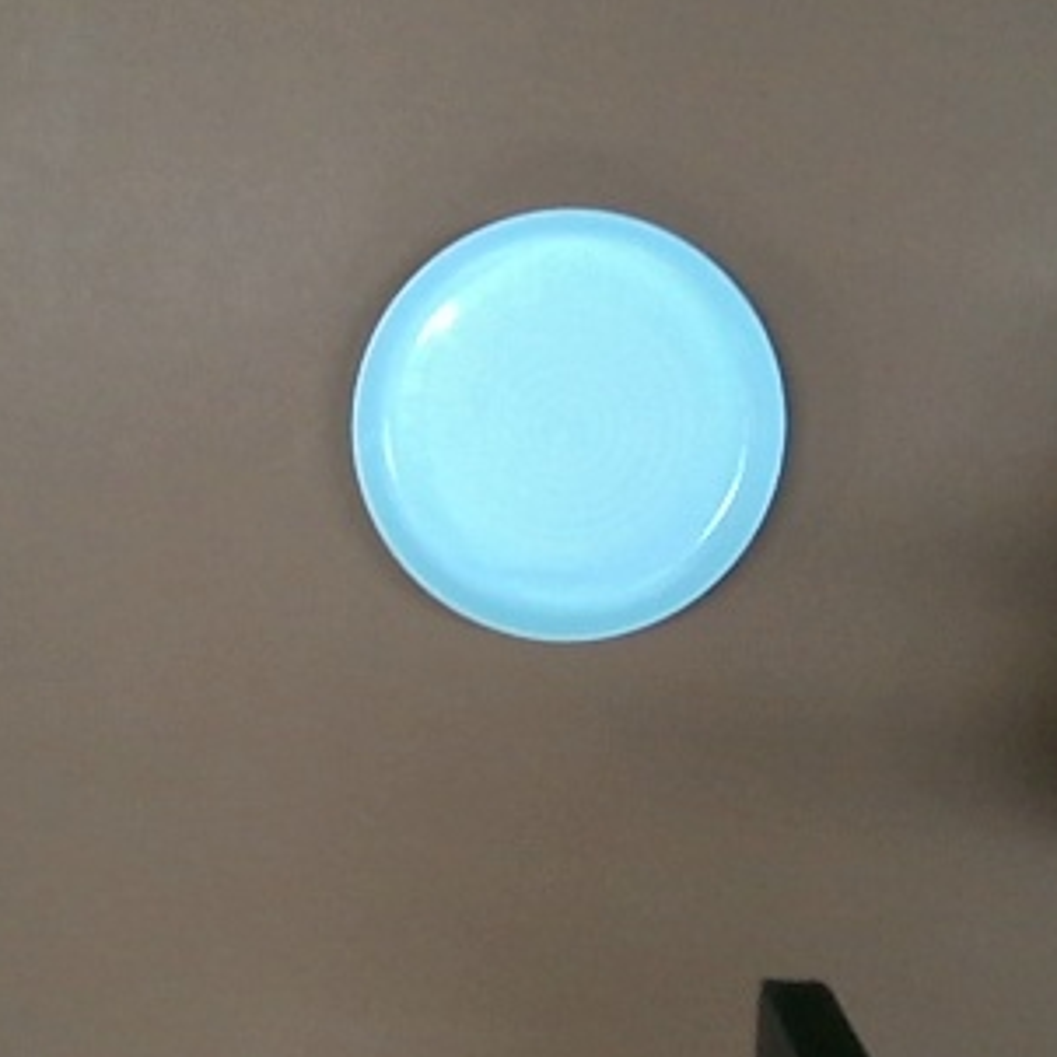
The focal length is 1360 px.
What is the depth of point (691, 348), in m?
0.586
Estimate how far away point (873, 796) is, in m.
0.618
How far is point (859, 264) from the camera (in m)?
0.587
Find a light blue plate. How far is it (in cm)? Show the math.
Pixel: (565, 404)
Edges: (355, 425), (785, 425)
Apparent span = 785 - 355 = 430 px
Real span ≈ 18.6 cm
Depth = focal length · real span / apparent span = 1360 · 18.6 / 430 = 58.8 cm
